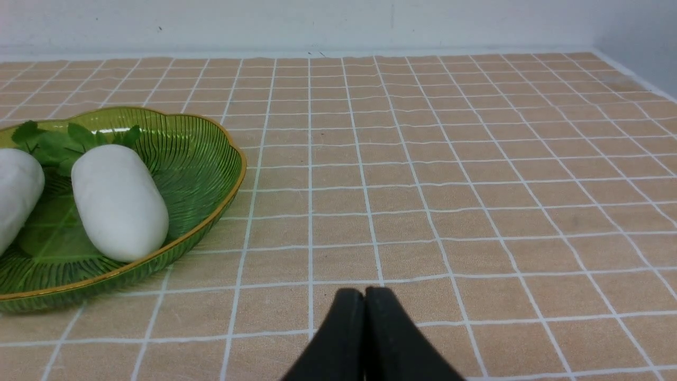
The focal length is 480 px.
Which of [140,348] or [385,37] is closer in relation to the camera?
[140,348]

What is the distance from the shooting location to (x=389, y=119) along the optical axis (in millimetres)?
540

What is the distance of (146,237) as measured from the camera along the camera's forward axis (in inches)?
12.61

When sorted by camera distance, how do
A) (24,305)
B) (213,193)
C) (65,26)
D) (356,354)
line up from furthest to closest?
(65,26)
(213,193)
(24,305)
(356,354)

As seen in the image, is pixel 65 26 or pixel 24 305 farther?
pixel 65 26

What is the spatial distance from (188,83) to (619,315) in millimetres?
529

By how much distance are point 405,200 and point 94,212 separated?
235 millimetres

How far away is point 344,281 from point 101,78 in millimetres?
477

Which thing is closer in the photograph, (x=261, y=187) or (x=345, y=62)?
(x=261, y=187)

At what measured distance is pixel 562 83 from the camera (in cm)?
63.7

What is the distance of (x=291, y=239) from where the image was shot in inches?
14.29

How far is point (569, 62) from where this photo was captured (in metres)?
0.706

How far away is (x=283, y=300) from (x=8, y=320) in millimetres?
167

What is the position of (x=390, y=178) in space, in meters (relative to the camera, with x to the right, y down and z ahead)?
(0.038, -0.019, 0.438)

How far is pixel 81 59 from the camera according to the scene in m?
0.671

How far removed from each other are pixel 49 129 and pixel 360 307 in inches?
16.45

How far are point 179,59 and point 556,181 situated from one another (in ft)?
1.720

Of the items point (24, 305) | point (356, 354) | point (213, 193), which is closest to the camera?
point (356, 354)

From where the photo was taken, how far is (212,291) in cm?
31.8

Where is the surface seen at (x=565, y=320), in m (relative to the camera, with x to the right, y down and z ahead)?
(0.136, 0.076, 0.303)

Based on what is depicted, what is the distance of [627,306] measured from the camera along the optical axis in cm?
31.4

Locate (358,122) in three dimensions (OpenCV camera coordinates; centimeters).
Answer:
(1.1, -8.5, 53.1)

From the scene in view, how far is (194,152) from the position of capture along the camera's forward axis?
0.428 metres
